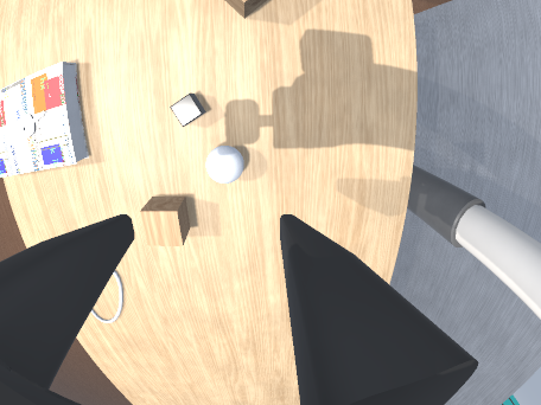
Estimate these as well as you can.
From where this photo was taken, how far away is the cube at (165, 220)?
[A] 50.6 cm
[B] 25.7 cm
B
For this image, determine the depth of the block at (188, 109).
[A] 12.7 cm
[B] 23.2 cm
B
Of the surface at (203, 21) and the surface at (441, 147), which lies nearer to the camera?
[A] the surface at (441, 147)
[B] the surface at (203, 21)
B
